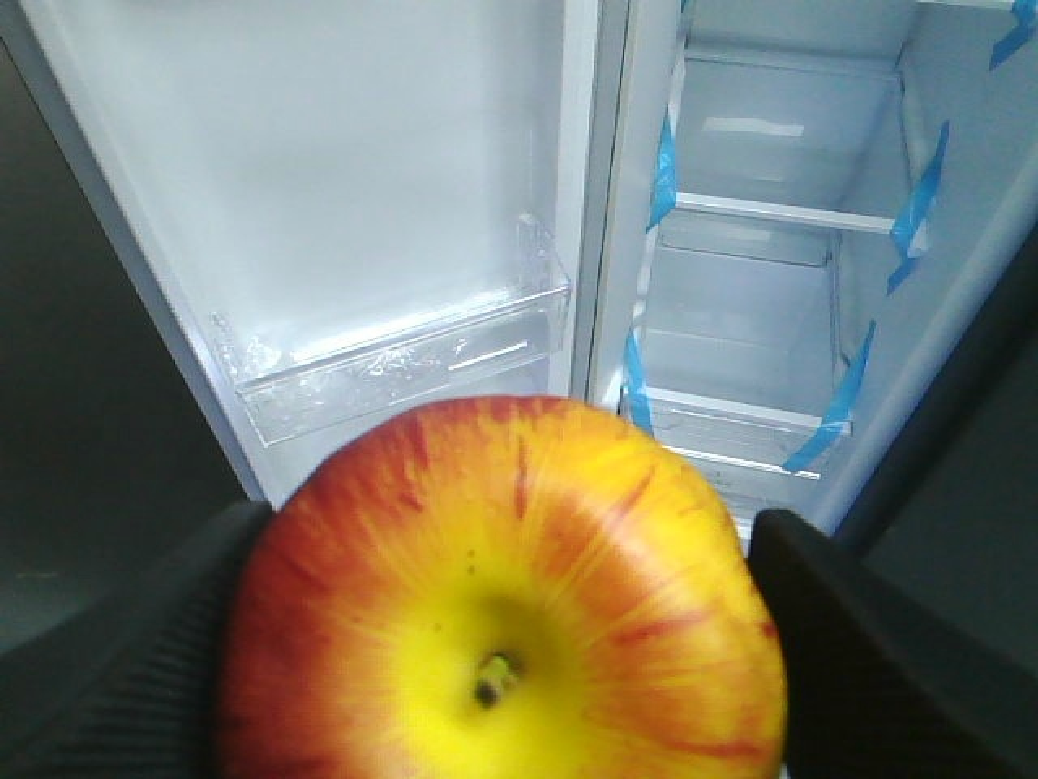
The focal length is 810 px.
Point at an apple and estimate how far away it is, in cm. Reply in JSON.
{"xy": [503, 591], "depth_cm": 9.2}
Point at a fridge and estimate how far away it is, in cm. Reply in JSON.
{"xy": [459, 244], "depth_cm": 66.4}
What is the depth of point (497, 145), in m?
0.604
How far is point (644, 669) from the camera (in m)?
0.087
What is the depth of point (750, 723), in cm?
8.8
